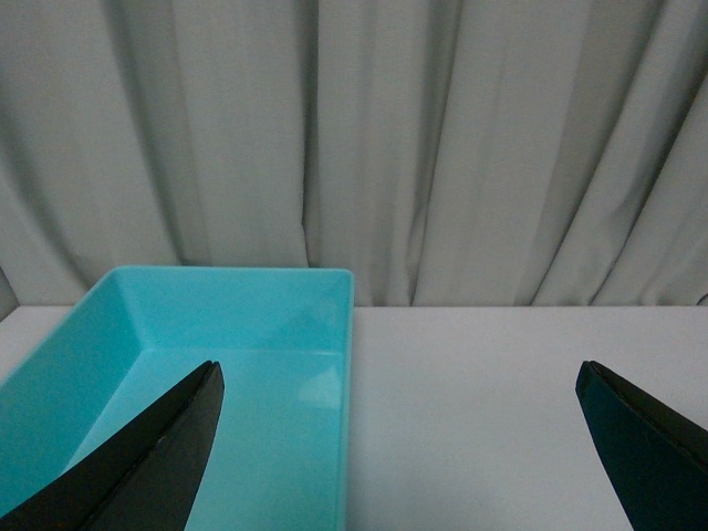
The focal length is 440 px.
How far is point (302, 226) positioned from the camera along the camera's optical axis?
468 millimetres

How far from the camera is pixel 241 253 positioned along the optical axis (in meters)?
0.48

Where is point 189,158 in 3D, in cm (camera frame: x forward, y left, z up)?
(42.8, 16.0, 11.0)

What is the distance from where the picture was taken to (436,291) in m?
0.54

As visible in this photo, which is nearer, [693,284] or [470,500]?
[470,500]

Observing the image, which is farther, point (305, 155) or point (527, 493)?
point (305, 155)

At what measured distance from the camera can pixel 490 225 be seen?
1.549 ft

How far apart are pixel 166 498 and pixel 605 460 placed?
8.7cm

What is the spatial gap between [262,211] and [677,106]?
414mm

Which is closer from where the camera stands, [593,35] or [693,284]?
[593,35]

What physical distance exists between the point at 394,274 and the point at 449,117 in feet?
0.62

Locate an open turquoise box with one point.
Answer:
[221,314]

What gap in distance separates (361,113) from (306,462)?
0.996 ft

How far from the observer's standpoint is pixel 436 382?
44.6 centimetres

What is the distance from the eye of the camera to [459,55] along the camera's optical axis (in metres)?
0.37

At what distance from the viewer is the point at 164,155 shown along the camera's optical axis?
0.43 meters

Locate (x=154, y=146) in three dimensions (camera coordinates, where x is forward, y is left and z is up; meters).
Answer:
(0.421, 0.191, 0.120)

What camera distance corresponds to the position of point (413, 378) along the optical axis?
45.0 cm
